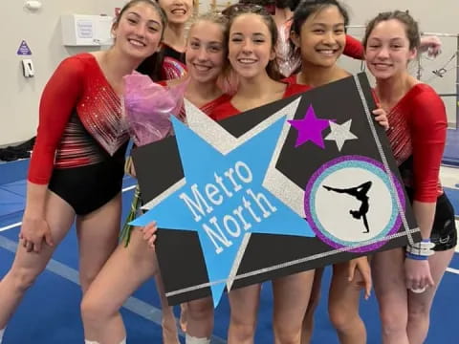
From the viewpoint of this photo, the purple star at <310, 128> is 2.21 meters away.
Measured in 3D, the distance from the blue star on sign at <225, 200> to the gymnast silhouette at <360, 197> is 0.39 meters.
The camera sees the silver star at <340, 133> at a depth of 2.20 meters.
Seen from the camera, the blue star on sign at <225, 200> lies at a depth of 2.21 meters.
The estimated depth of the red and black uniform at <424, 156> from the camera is 2.27 meters.
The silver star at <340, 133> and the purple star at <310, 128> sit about 0.09 meters from each other.
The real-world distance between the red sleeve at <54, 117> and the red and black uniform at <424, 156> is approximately 1.15 meters.
